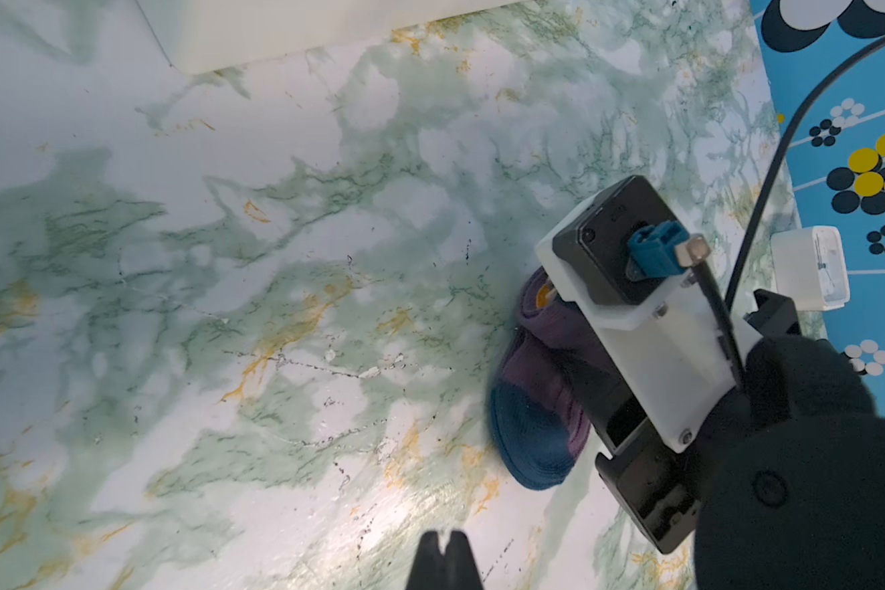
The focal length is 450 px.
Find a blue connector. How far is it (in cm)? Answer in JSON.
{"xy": [651, 246], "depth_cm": 13.4}
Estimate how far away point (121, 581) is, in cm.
15.8
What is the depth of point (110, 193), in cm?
16.9
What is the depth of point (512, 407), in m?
0.255
